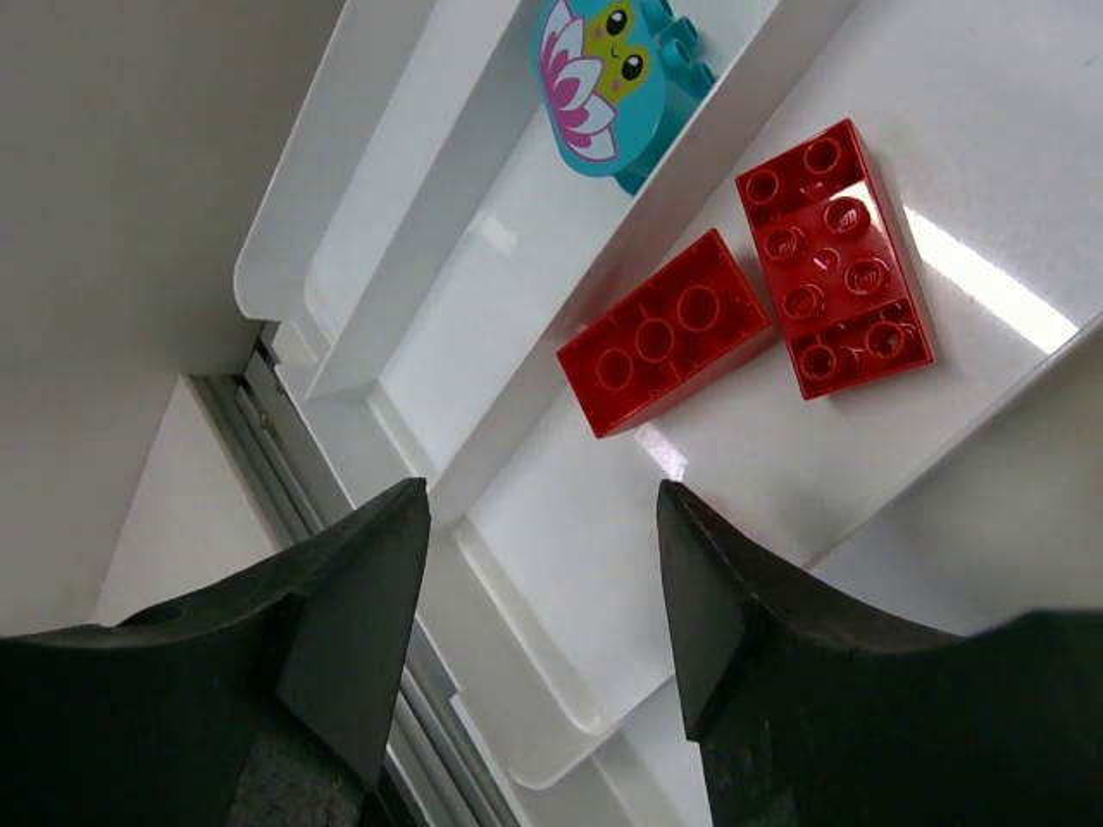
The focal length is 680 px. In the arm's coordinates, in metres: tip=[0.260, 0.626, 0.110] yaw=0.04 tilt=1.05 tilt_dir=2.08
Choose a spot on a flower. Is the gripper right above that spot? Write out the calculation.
Flower: pixel (616, 61)
Going straight down, the gripper lands at: (706, 473)
Gap right in the image ~ -0.008 m
Gap up in the image ~ 0.117 m
Image right, in the arm's axes = (cos(yaw), sin(yaw)) = (cos(0.04), sin(0.04)) = (0.999, 0.040)
Image up, in the arm's axes = (-sin(yaw), cos(yaw)) = (-0.040, 0.999)
Move = gap right * image right + gap up * image up = -0.008 * (0.999, 0.040) + 0.117 * (-0.040, 0.999) = (-0.013, 0.117) m
Goal = tip + move = (0.260, 0.626) + (-0.013, 0.117) = (0.247, 0.743) m
Distance to move = sqrt((-0.013)**2 + 0.117**2) = 0.118 m
Lined up (within 0.02 m)? 0.118 >= 0.02, so no
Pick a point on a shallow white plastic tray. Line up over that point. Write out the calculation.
Shallow white plastic tray: pixel (330, 190)
Going straight down, the gripper lands at: (706, 473)
Gap right in the image ~ -0.184 m
Gap up in the image ~ 0.123 m
Image right, in the arm's axes = (cos(yaw), sin(yaw)) = (cos(0.04), sin(0.04)) = (0.999, 0.040)
Image up, in the arm's axes = (-sin(yaw), cos(yaw)) = (-0.040, 0.999)
Move = gap right * image right + gap up * image up = -0.184 * (0.999, 0.040) + 0.123 * (-0.040, 0.999) = (-0.189, 0.116) m
Goal = tip + move = (0.260, 0.626) + (-0.189, 0.116) = (0.071, 0.742) m
Distance to move = sqrt((-0.189)**2 + 0.116**2) = 0.222 m
Already lined up (within 0.02 m)? 0.222 >= 0.02, so no
